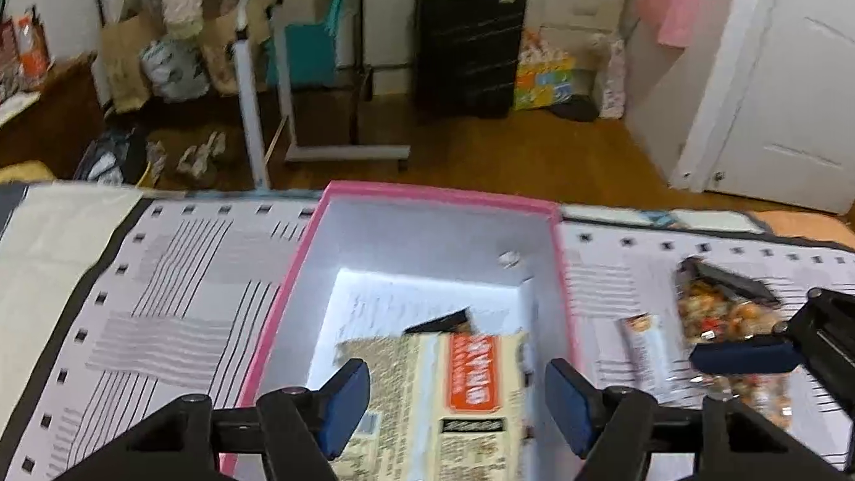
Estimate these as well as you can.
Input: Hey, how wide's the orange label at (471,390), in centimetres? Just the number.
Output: 3.4
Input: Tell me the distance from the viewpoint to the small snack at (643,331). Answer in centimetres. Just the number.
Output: 40.8
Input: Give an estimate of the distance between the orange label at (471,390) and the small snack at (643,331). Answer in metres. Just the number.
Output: 0.199
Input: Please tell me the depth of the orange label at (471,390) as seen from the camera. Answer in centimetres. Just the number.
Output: 30.2
